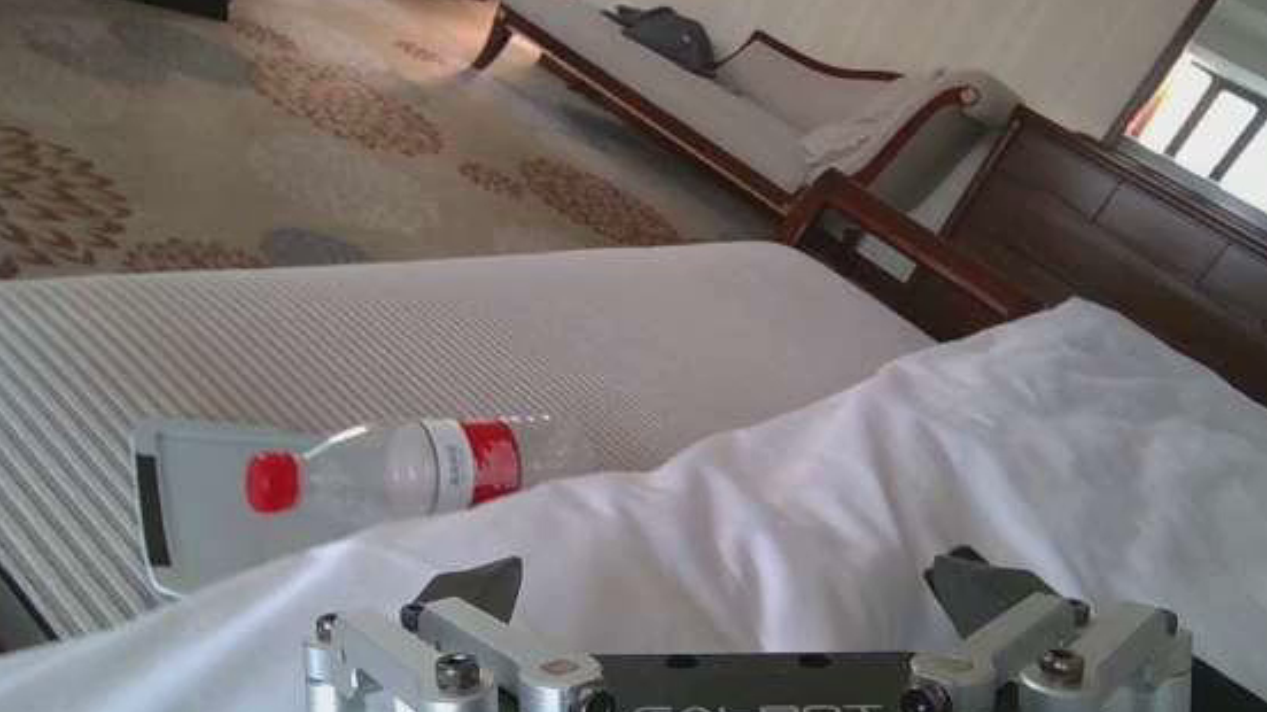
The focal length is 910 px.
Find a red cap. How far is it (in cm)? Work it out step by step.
Position in the image: (271, 483)
Edge pixels: (273, 453), (273, 511)
Apparent size = 511 - 453 = 58 px
True size ≈ 2.9 cm
Depth = focal length * true size / apparent size = 910 * 2.9 / 58 = 45.5 cm
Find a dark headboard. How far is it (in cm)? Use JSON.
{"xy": [1068, 217], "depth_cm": 279.5}
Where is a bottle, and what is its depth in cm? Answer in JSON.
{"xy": [418, 469], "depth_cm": 50.1}
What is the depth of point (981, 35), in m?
3.258
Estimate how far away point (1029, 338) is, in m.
1.081
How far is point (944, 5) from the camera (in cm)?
330.5
